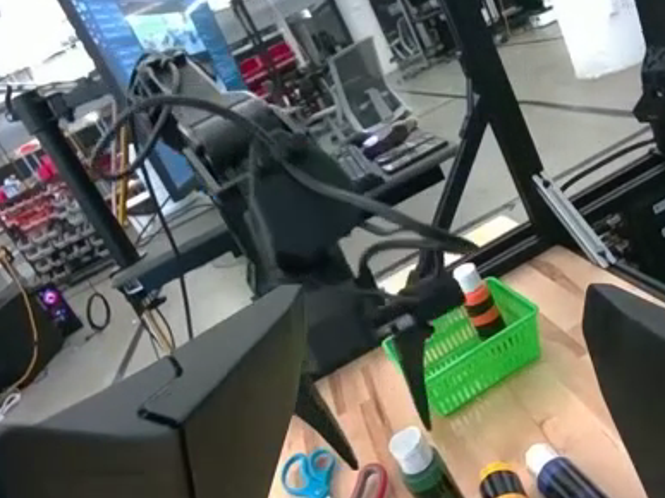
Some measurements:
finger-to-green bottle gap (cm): 34.3
